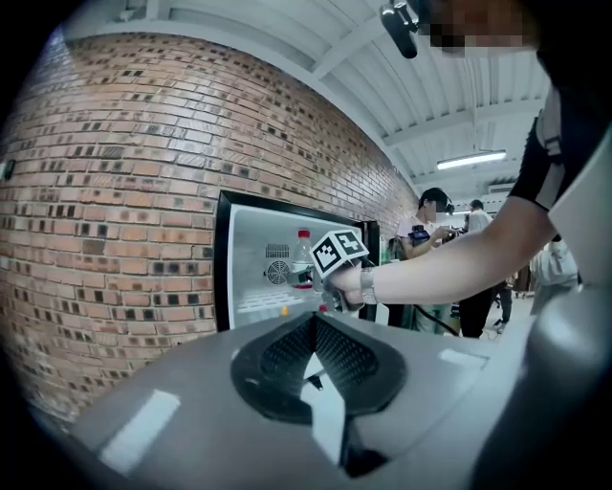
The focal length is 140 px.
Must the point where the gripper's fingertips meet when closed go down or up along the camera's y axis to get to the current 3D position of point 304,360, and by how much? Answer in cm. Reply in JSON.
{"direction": "down", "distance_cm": 3.6}

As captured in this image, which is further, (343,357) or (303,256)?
(303,256)

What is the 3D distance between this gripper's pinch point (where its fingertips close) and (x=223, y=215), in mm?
207

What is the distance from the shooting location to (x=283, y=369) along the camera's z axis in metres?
0.07

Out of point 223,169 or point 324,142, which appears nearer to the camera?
point 223,169

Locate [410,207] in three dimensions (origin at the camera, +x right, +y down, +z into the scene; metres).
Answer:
(1.912, -0.653, 2.379)

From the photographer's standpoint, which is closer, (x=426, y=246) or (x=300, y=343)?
(x=300, y=343)

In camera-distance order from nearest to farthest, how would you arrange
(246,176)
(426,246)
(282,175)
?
(246,176) → (282,175) → (426,246)

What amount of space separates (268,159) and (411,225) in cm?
108.8

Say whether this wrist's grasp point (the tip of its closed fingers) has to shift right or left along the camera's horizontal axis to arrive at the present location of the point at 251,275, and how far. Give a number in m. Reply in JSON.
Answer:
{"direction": "left", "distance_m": 0.192}

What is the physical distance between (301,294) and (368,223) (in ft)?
0.96

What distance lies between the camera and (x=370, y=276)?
226mm

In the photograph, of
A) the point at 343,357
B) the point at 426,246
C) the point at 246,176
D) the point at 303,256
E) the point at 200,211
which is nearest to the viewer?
the point at 343,357

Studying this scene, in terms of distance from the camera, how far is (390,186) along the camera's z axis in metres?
1.71

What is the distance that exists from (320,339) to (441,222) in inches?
48.91

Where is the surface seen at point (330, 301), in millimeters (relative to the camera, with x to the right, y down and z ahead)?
(42, 122, 278)

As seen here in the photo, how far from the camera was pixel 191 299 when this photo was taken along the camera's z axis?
44.4 centimetres

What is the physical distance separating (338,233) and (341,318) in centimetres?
19.0

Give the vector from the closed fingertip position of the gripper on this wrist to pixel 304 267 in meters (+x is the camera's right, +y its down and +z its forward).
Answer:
(-0.021, 0.012, 0.248)

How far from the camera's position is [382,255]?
1034mm

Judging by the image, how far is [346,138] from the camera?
1.11m

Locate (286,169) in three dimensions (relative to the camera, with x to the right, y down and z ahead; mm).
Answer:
(-126, -388, 728)

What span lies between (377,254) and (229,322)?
0.42 metres

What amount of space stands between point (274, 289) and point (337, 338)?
391 millimetres

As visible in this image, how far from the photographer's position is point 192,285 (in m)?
0.45

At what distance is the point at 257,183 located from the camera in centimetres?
62.8

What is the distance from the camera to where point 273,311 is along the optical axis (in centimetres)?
47.6
